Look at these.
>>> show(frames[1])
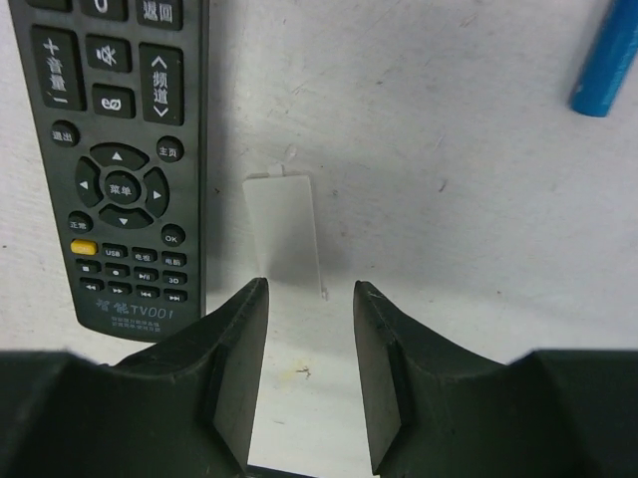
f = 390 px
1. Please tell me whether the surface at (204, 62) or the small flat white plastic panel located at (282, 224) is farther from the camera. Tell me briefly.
The small flat white plastic panel located at (282, 224) is the farther one.
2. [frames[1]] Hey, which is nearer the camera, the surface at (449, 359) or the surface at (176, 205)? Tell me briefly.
Pretty sure it's the surface at (449, 359).
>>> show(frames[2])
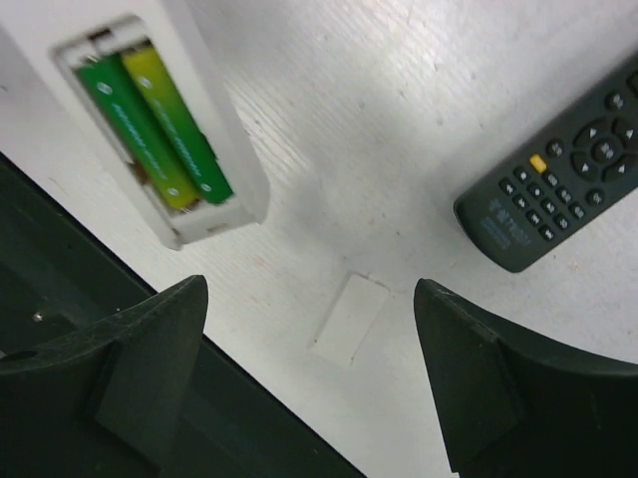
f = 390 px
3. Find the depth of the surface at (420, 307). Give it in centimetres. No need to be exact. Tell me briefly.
Roughly 14 cm from the viewpoint.
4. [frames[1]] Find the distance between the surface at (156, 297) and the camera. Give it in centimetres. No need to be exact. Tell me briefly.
I'd say 14 cm.
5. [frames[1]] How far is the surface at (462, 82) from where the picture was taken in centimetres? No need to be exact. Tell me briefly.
12 cm or so.
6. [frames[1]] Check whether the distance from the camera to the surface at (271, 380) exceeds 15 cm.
yes
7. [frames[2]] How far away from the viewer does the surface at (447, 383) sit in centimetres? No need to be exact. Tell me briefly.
Looks like 11 cm.
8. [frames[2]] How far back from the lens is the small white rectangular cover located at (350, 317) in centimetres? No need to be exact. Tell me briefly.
Approximately 24 cm.
